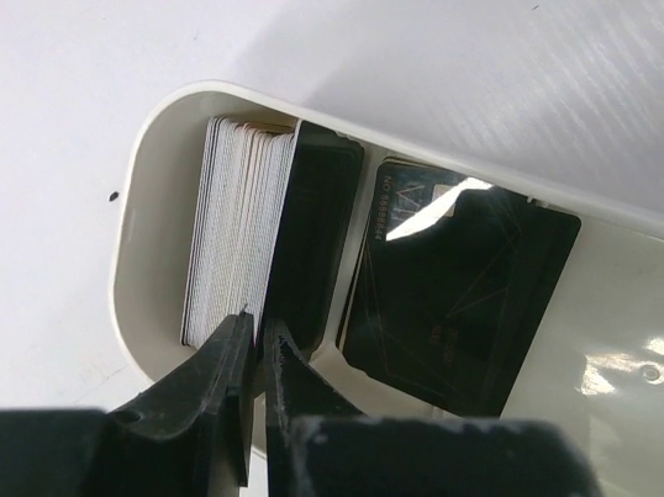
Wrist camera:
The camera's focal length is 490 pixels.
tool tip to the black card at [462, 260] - 6.9 centimeters
